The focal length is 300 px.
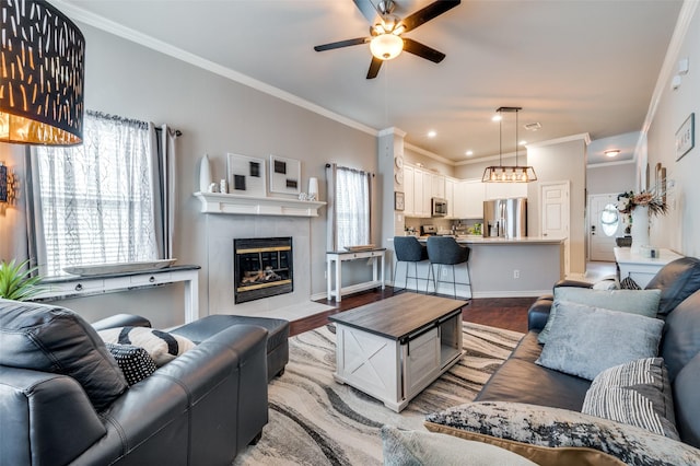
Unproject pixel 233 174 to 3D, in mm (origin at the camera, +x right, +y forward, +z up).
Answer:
(-1389, 3625, 698)

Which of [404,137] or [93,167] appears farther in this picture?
[404,137]

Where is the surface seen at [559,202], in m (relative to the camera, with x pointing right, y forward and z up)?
(4.22, 6.12, 0.61)

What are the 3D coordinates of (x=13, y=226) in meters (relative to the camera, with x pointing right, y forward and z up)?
(-2.47, 2.23, 0.04)

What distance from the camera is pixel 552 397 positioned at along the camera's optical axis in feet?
4.05

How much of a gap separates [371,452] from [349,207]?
12.9 feet

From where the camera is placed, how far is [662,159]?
380cm

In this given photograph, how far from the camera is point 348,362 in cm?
209

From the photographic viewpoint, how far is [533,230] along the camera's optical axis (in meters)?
6.50

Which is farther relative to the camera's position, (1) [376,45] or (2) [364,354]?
(1) [376,45]

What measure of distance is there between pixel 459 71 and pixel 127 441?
13.7ft

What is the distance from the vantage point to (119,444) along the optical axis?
2.70 ft

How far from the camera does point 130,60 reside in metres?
2.88

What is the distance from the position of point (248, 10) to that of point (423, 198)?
16.1ft

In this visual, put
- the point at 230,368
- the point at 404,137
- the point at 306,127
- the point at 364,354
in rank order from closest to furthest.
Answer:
the point at 230,368, the point at 364,354, the point at 306,127, the point at 404,137

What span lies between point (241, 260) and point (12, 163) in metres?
2.06

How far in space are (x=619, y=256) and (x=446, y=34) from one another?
105 inches

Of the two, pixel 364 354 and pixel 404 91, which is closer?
pixel 364 354

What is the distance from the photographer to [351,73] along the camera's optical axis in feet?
12.0

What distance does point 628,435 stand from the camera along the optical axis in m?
0.54

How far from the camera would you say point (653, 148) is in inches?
181

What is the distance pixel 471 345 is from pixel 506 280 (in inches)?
97.2

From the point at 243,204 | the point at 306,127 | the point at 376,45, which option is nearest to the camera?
the point at 376,45
